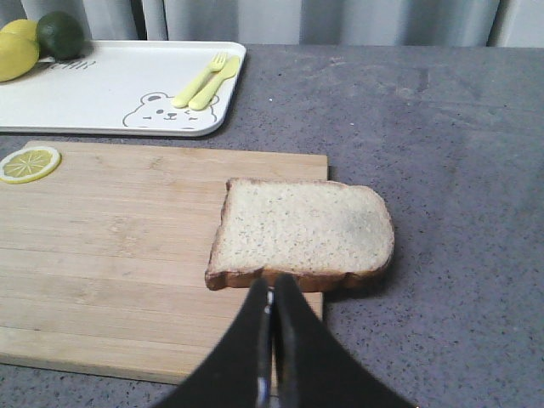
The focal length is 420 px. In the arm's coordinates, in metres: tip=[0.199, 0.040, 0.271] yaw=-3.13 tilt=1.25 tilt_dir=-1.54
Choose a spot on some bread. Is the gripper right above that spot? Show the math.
Bread: pixel (324, 233)
Going straight down, the gripper lands: below the picture
Error right in the picture ≈ 0.030 m
Error up in the picture ≈ 0.161 m
Picture right, in the arm's axes = (cos(yaw), sin(yaw)) = (cos(-3.13), sin(-3.13)) = (-1.000, -0.012)
Picture up, in the arm's axes = (-sin(yaw), cos(yaw)) = (0.012, -1.000)
Move = error right × picture right + error up × picture up = 0.030 × (-1.000, -0.012) + 0.161 × (0.012, -1.000) = (-0.028, -0.161) m
New position = tip + move = (0.199, 0.040) + (-0.028, -0.161) = (0.171, -0.121) m
Length of the move = √((-0.028)² + (-0.161)²) = 0.163 m
Lined up (within 0.02 m)? 0.163 ≥ 0.02, so no
